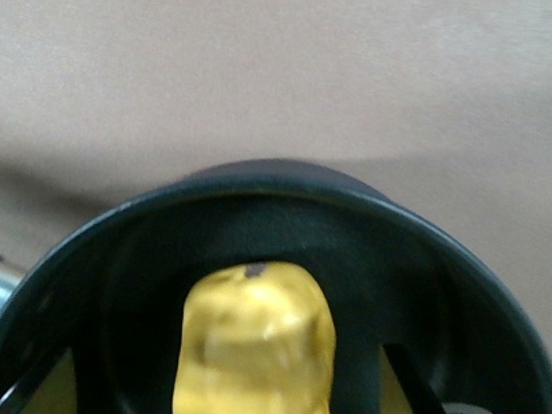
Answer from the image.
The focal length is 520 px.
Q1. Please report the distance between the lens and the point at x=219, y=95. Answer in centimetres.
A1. 21.3 cm

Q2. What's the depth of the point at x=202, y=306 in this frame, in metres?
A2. 0.190 m

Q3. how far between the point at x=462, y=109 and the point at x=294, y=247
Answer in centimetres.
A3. 9.0 cm

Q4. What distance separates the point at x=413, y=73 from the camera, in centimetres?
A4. 20.8 cm

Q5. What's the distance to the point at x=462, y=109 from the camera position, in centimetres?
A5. 21.1 cm

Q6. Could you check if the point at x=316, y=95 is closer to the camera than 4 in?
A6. No

